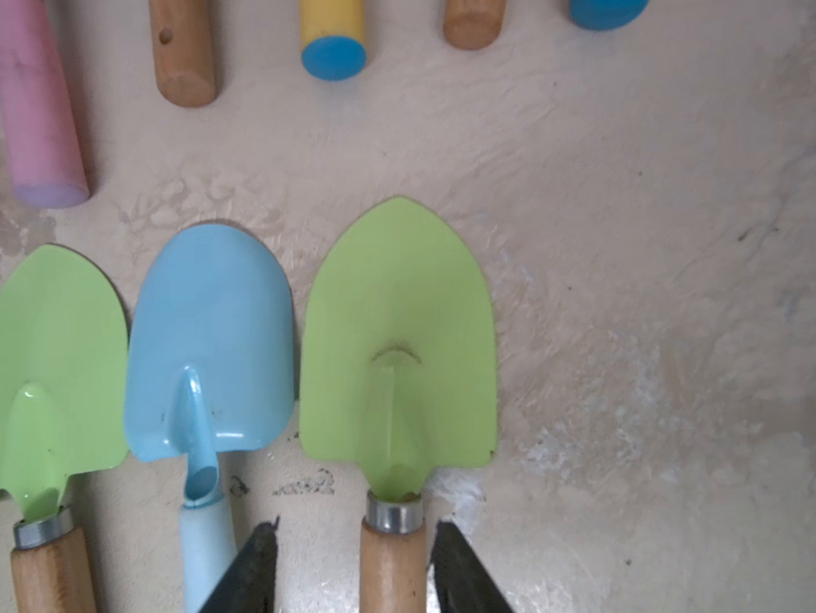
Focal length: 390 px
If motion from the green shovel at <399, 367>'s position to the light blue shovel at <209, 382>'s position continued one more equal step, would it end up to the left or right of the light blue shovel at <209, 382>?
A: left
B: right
A
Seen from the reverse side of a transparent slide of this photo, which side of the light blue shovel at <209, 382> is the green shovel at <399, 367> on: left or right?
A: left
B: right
A
